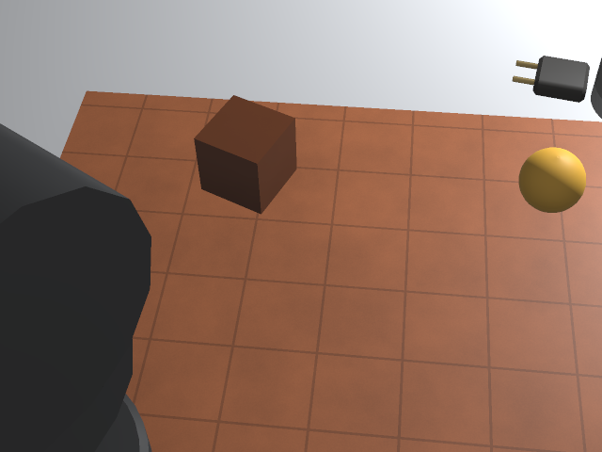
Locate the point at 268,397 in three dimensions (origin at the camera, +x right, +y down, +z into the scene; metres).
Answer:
(-0.019, 0.098, 0.523)

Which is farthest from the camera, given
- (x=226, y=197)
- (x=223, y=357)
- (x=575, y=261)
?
(x=226, y=197)

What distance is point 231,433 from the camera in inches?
20.02

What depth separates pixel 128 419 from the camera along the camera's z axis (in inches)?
18.75

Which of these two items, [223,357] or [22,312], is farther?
[223,357]

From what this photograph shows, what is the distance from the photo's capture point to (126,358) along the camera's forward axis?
391 millimetres

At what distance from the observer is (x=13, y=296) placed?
0.245 m

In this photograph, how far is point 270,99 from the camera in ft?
2.272

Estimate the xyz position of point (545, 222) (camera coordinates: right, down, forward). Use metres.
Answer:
(0.161, -0.002, 0.605)

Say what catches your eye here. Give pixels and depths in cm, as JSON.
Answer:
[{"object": "ball", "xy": [552, 180], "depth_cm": 57.9}]

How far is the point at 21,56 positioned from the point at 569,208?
1.438 feet

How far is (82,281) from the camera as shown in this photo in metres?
0.268

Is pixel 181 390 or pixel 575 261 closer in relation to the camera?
pixel 181 390

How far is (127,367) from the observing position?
0.396 meters

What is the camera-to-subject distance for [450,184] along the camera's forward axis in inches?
24.76

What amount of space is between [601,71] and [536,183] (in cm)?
12.6

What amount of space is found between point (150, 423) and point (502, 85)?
372mm
